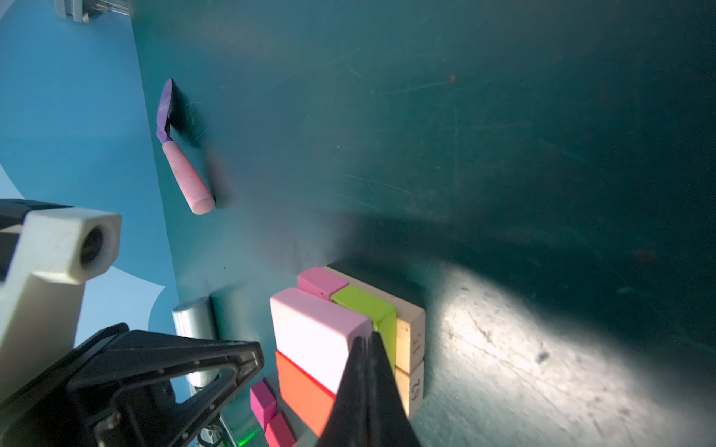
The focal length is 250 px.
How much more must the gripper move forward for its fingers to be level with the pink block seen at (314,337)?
I'd say 0.4 in.
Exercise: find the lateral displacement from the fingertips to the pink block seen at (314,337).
It comes to 0.7 in left.
